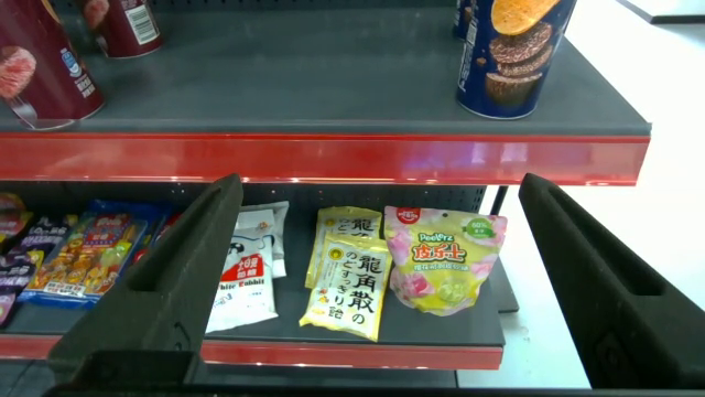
The span of the snack bags from edge to edge is 123 millimetres.
The real-world length of the snack bags comes to approximately 182 millimetres.
